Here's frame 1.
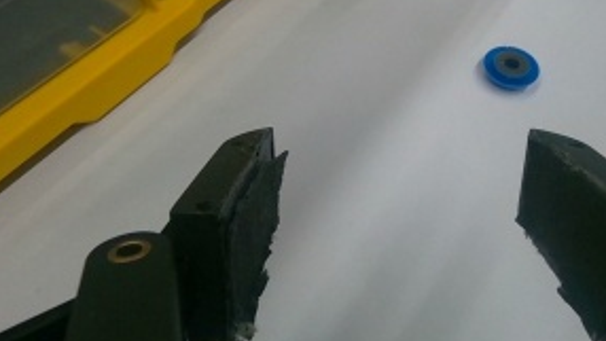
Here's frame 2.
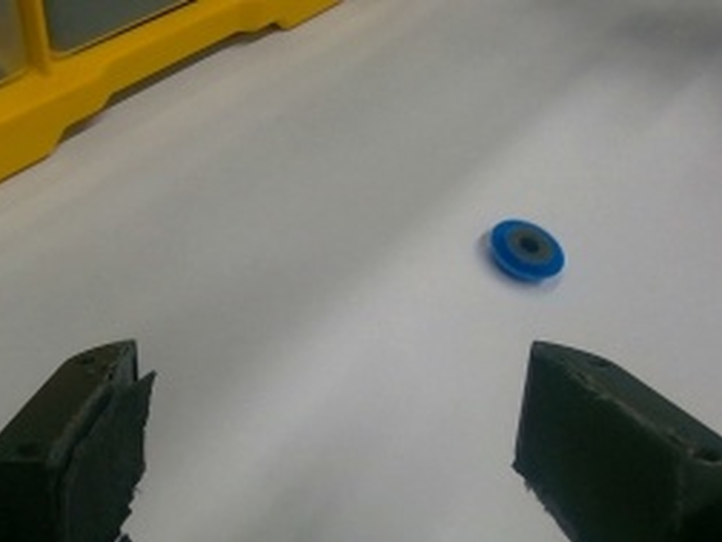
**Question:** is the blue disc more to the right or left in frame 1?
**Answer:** right

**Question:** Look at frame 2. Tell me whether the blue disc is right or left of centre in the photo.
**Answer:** right

